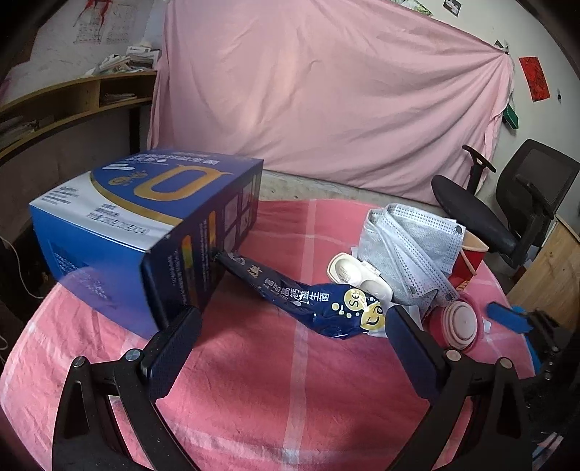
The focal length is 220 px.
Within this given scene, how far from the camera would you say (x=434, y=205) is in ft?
3.434

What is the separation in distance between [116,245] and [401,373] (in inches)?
6.98

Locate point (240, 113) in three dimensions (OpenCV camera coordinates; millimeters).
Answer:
(-244, -627, 910)

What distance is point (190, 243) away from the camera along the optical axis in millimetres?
100

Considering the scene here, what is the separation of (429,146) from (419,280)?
1.077 metres

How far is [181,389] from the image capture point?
9.2cm

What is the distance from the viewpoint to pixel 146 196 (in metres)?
0.101

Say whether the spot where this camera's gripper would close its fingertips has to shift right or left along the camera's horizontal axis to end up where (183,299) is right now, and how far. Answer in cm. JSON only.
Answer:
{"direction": "left", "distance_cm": 5.5}

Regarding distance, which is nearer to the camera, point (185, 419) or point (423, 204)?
point (185, 419)

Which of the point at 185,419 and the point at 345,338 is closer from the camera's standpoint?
the point at 185,419

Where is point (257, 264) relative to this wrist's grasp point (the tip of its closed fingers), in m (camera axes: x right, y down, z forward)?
(-0.023, -0.022, 0.020)

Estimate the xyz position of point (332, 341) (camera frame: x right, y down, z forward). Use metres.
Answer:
(0.027, 0.063, 0.135)

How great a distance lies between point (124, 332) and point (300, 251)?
159 mm

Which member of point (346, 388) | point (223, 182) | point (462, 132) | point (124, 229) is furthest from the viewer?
point (462, 132)

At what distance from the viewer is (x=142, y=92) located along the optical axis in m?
0.673

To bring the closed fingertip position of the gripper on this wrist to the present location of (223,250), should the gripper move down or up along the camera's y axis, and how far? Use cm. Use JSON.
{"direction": "up", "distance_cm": 3.1}

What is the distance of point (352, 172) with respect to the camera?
103.5cm

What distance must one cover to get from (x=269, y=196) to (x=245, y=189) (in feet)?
3.545

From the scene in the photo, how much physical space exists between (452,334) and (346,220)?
0.176 metres

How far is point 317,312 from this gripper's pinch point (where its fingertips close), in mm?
22

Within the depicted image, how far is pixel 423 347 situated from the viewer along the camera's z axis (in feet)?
0.224

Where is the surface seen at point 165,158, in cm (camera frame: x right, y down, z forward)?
(-11.7, -8.0, 17.1)

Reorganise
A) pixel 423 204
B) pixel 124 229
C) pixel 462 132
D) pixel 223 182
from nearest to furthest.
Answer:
pixel 124 229 → pixel 223 182 → pixel 462 132 → pixel 423 204

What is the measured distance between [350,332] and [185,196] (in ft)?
0.433

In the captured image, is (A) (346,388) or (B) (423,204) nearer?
(A) (346,388)

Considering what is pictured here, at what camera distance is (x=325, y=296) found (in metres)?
0.145

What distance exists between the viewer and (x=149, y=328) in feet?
0.300
